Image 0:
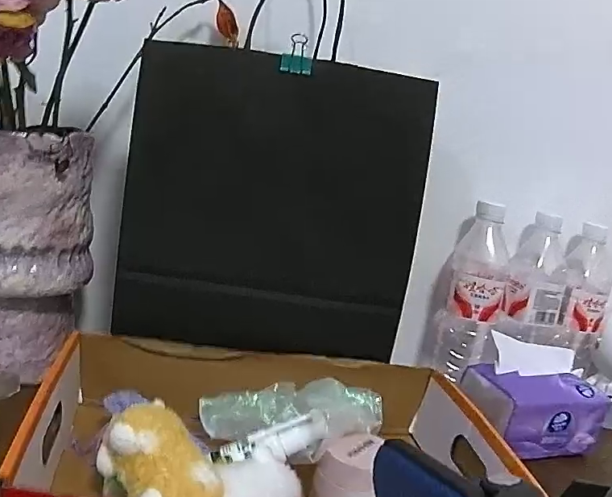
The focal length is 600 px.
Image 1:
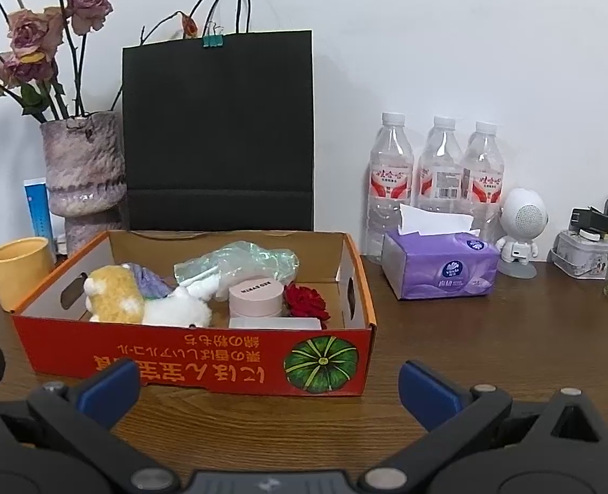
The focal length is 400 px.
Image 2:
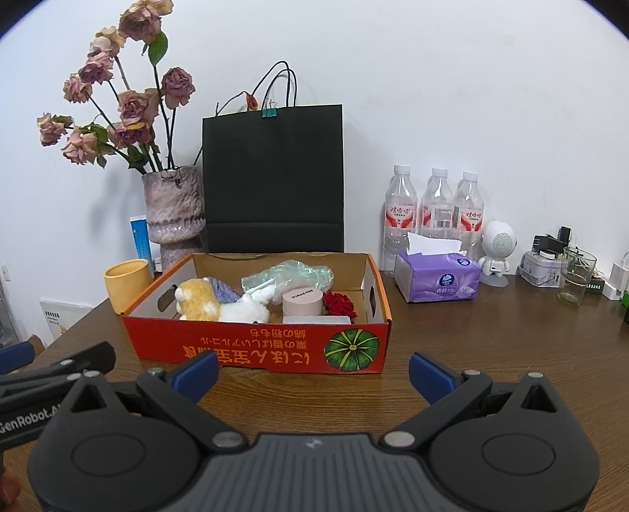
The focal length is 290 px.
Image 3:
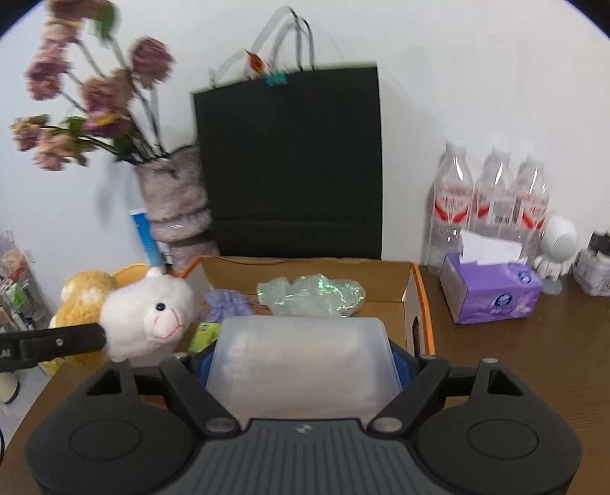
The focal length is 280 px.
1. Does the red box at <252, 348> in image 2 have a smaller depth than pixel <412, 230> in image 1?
yes
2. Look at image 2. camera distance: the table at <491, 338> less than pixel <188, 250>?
yes
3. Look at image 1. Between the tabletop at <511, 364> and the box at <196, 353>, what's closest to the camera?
the box
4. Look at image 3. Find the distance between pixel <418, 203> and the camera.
43.9 cm
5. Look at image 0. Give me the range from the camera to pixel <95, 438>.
44.4 cm
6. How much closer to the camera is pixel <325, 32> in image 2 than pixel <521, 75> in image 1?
9.1 cm
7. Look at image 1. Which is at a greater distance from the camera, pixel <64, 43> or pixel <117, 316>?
pixel <64, 43>
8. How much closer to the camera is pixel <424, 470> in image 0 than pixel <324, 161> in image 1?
48.2 cm
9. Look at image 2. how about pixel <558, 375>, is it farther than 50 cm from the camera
no
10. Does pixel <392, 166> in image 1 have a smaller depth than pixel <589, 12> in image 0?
yes
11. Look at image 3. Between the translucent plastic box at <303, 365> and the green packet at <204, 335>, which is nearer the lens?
the translucent plastic box
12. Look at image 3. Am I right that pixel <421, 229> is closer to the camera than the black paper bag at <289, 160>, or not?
no
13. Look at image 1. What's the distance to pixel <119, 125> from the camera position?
56.0 cm
